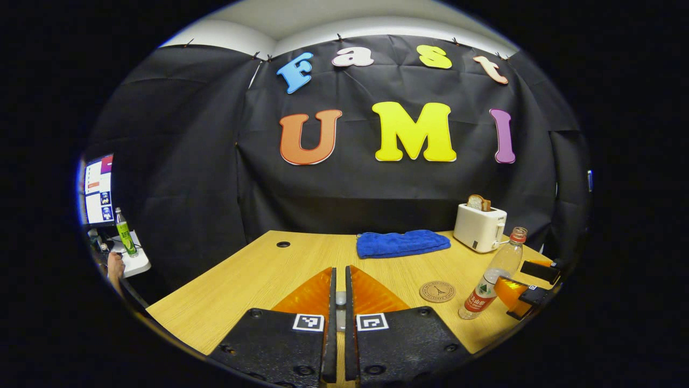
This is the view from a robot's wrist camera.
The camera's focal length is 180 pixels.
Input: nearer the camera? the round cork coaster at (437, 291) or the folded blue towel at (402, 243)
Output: The closer one is the round cork coaster.
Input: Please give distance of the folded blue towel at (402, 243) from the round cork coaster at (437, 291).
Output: Estimated: 259 mm.
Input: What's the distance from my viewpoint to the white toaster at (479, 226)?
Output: The white toaster at (479, 226) sits about 430 mm away.
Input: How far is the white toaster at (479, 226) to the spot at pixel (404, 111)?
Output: Just about 580 mm.
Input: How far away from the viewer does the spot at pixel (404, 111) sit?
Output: The depth is 605 mm.
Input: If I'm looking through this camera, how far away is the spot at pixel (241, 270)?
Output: 380 mm from the camera.
